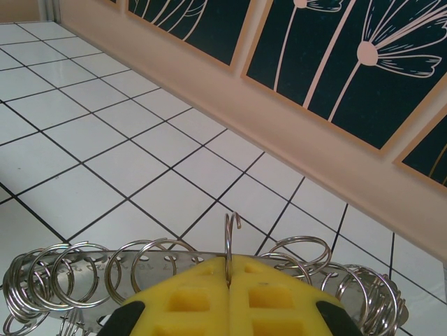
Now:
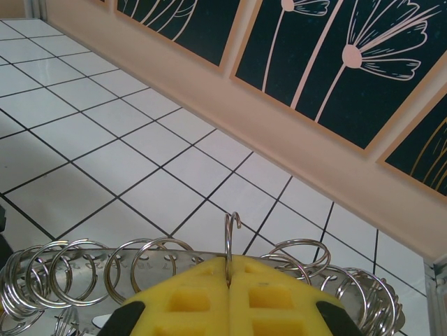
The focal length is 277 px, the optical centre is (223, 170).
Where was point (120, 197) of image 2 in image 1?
[130, 198]
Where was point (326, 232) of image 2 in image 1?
[339, 235]
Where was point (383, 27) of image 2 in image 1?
[401, 22]
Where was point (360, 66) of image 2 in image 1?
[376, 64]
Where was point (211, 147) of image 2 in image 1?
[221, 147]
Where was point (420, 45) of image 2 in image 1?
[441, 40]
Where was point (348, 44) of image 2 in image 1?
[363, 41]
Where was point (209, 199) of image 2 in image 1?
[220, 200]
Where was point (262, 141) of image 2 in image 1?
[273, 141]
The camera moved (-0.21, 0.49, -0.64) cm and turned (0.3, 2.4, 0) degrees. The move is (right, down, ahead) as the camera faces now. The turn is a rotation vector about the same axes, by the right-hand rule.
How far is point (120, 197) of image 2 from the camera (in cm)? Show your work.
Match in image 1: (130, 198)
Lens distortion: small
Without the rotation = (130, 198) rotated by (-0.3, -2.4, 0) degrees = (117, 200)
Shift in x = 117 - 120 = -3 px, too small to triangulate
Estimated depth ≈ 41.1 cm
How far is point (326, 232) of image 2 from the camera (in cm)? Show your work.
Match in image 1: (339, 235)
Lens distortion: small
Without the rotation = (339, 235) rotated by (-0.3, -2.4, 0) degrees = (326, 235)
Shift in y = 235 - 232 = 3 px, too small to triangulate
Estimated depth ≈ 50.0 cm
